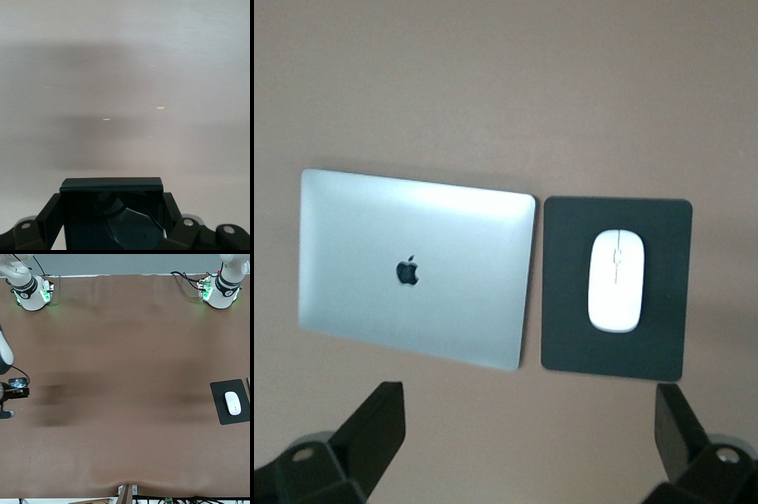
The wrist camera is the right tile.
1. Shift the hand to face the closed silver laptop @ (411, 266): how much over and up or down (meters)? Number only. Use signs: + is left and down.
(0.168, -0.004)
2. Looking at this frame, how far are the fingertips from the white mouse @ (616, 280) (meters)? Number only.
0.317
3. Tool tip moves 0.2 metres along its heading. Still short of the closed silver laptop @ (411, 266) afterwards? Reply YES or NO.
YES
